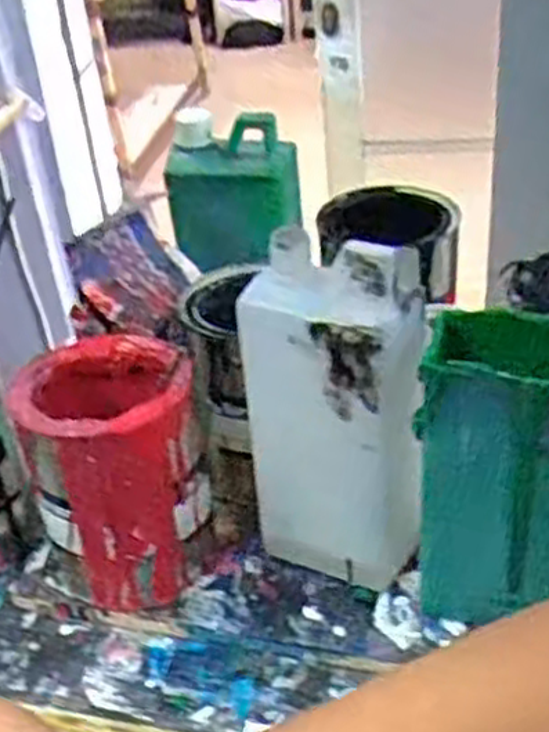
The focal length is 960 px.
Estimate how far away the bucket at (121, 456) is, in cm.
62.7
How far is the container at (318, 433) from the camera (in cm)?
57.9
